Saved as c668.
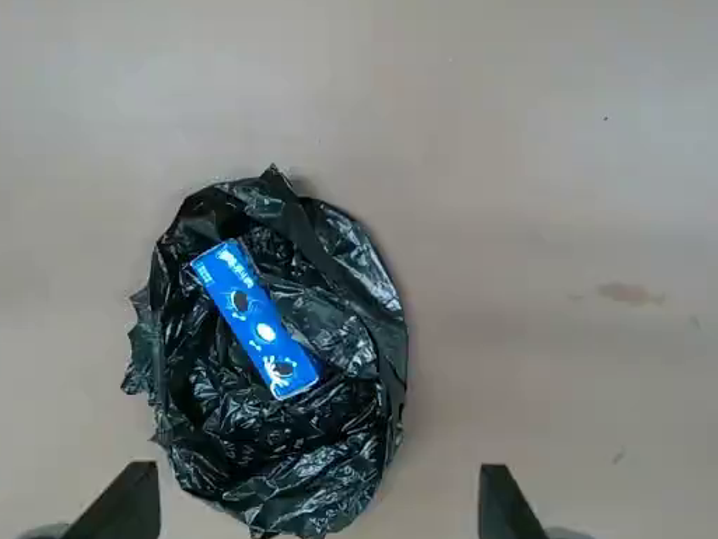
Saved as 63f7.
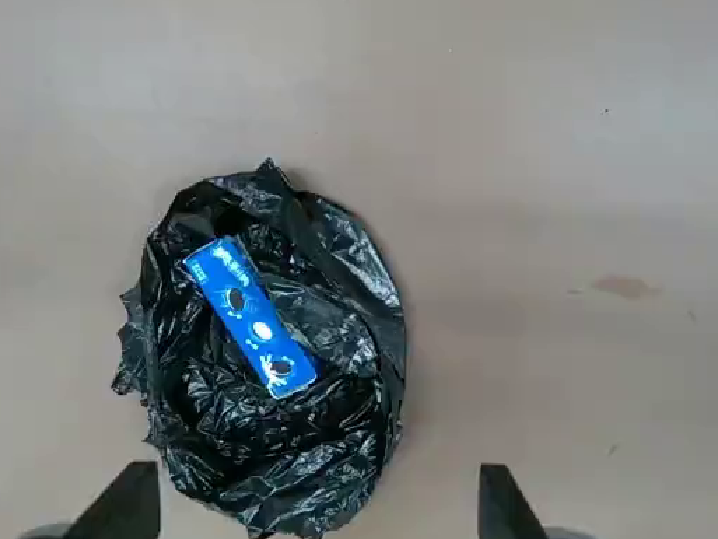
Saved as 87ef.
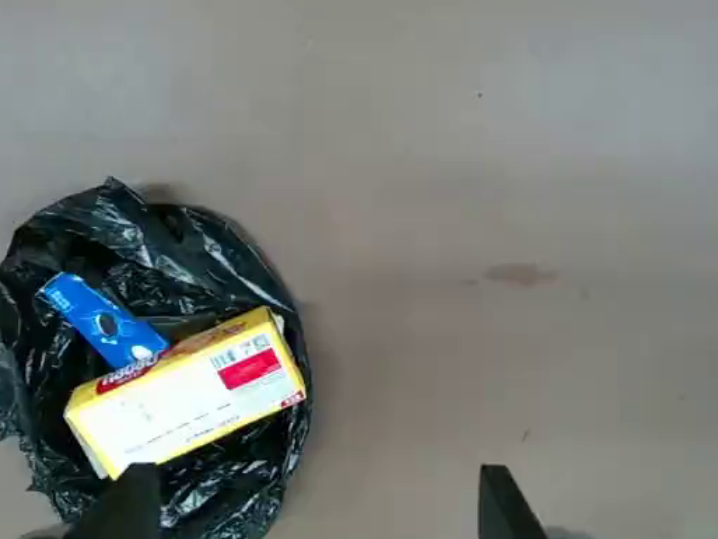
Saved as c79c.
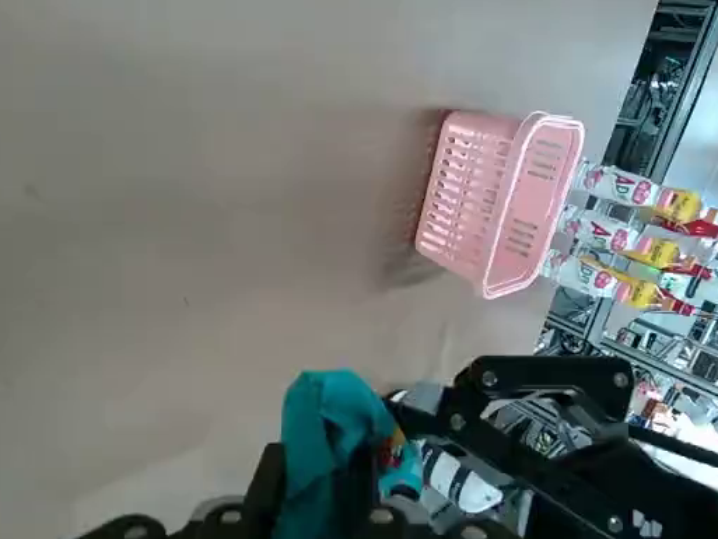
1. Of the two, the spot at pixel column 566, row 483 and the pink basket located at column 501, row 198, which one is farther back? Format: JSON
{"answer": "pink basket located at column 501, row 198"}
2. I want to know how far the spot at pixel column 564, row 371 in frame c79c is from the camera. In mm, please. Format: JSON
{"answer_mm": 236}
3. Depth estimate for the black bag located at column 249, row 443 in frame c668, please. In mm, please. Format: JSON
{"answer_mm": 643}
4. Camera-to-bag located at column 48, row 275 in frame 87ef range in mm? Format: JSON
{"answer_mm": 488}
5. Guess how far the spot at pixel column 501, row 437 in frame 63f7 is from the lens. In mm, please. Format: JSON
{"answer_mm": 650}
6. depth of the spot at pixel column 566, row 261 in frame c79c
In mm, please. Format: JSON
{"answer_mm": 1187}
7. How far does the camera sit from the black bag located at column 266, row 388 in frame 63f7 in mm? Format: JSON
{"answer_mm": 567}
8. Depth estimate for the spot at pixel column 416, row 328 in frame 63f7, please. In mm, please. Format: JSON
{"answer_mm": 618}
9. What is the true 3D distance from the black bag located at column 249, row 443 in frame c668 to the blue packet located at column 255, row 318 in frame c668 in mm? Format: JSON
{"answer_mm": 180}
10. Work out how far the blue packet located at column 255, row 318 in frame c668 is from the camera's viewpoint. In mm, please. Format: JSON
{"answer_mm": 561}
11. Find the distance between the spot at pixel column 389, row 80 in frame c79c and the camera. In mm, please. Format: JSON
{"answer_mm": 710}
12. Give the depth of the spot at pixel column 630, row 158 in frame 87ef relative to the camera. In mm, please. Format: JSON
{"answer_mm": 585}
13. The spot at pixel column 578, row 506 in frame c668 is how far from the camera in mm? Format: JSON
{"answer_mm": 664}
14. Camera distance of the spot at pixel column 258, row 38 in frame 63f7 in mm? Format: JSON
{"answer_mm": 549}
